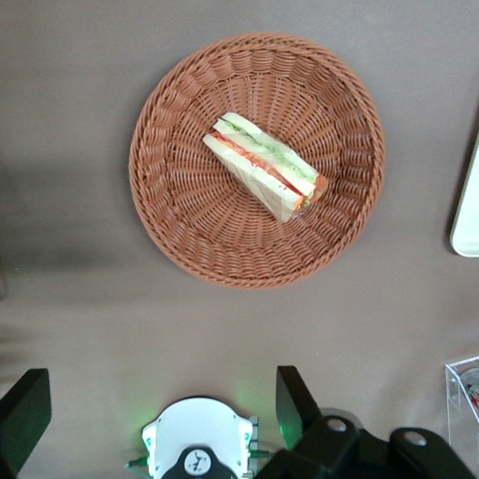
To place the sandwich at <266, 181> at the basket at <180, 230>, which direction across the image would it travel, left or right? Left.
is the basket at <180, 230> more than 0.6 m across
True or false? False.
